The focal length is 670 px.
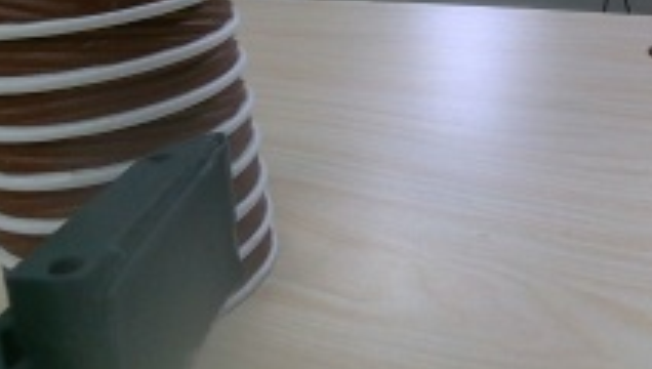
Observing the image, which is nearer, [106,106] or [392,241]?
[106,106]

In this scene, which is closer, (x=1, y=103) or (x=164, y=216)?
(x=164, y=216)

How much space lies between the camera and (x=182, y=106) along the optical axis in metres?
0.19

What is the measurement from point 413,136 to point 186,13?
16.1cm

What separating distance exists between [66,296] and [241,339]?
5.83 inches

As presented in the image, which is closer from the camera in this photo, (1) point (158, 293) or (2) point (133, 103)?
(1) point (158, 293)

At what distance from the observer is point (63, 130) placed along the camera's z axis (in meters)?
0.18

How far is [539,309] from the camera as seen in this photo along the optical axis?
0.662ft

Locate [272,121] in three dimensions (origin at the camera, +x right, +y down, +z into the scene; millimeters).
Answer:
(-27, -34, 368)

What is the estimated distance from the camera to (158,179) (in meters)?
0.09

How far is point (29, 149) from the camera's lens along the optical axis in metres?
0.19

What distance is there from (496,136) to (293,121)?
0.11m

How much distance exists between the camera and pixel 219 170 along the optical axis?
0.10 m

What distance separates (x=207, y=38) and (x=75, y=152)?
1.81 inches

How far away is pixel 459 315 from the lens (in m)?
0.21

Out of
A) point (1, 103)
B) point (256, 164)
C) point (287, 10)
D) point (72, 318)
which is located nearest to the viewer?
point (72, 318)

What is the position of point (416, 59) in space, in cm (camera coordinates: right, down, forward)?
(6.0, -8.2, 43.1)

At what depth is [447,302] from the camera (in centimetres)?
21.1

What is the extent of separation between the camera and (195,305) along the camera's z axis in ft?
0.29

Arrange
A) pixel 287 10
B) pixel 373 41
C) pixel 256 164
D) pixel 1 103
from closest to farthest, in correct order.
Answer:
pixel 1 103, pixel 256 164, pixel 373 41, pixel 287 10

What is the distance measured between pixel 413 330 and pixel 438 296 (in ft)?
0.06

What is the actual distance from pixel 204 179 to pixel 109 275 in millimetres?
23

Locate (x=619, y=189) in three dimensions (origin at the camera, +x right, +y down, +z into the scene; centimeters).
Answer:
(11.8, 0.2, 25.5)
